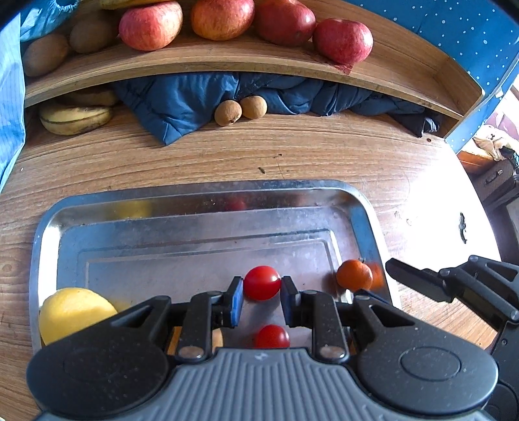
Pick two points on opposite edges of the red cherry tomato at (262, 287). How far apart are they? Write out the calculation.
True size ≈ 2.4 cm
Edge pixels: (262, 265), (262, 301)
Apparent size = 301 − 265 = 36 px
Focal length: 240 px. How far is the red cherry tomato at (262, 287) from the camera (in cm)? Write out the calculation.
Depth = focal length × true size ÷ apparent size = 240 × 2.4 ÷ 36 = 16.0 cm
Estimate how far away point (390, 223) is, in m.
0.23
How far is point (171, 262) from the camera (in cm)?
17.0
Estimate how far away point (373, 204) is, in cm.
23.2
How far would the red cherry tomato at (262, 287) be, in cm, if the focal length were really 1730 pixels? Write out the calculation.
Depth = focal length × true size ÷ apparent size = 1730 × 2.4 ÷ 36 = 115.3 cm
